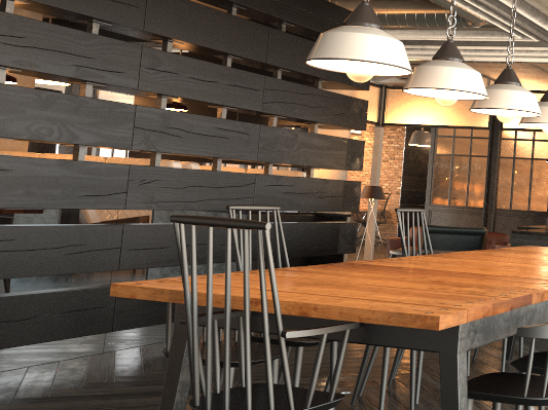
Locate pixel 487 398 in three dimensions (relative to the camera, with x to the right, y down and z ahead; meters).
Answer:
(0.69, 0.67, 2.93)

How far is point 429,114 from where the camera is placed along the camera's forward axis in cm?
1314

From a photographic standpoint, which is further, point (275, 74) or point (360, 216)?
point (360, 216)

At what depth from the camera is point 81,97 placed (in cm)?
594

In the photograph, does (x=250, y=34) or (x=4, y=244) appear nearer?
(x=4, y=244)

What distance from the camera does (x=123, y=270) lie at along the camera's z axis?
21.0 feet

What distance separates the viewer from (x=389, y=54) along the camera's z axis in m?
2.95

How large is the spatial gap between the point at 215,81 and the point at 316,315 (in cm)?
430

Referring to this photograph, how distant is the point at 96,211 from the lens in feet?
20.3

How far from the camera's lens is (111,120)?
6129 mm

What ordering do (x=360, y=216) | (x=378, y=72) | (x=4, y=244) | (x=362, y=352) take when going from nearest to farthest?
1. (x=378, y=72)
2. (x=4, y=244)
3. (x=362, y=352)
4. (x=360, y=216)

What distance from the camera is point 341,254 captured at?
8.40 m

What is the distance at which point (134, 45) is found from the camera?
6.20m

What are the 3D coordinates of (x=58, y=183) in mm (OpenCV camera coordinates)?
(-1156, -142, 5878)

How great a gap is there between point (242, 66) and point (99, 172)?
3.12 metres

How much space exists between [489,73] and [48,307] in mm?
9131

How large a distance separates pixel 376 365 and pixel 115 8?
9.09ft

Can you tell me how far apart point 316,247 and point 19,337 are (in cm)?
276

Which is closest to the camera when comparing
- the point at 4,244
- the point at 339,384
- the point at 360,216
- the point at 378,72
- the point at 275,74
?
the point at 378,72

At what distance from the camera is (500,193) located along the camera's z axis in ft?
44.4

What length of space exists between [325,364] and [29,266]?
174 centimetres

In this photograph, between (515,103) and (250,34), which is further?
(250,34)

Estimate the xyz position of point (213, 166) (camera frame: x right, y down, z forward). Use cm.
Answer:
(-41, -29, 711)
